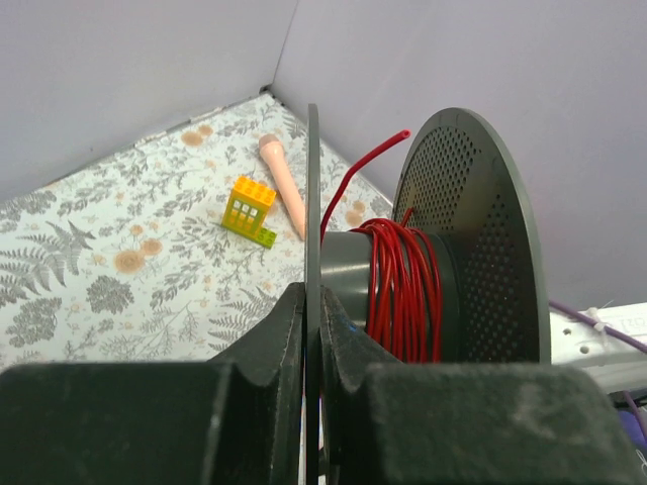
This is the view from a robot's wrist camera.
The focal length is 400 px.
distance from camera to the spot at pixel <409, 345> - 15.6 cm
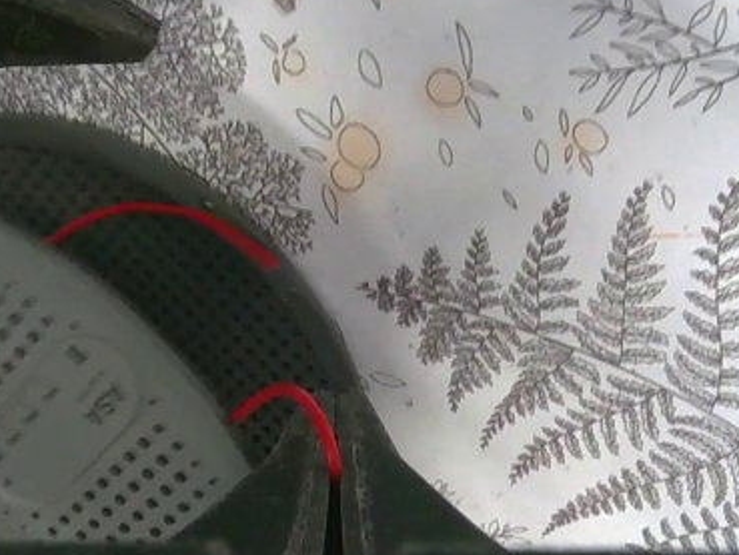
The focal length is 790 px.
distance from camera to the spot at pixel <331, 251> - 19.7 cm
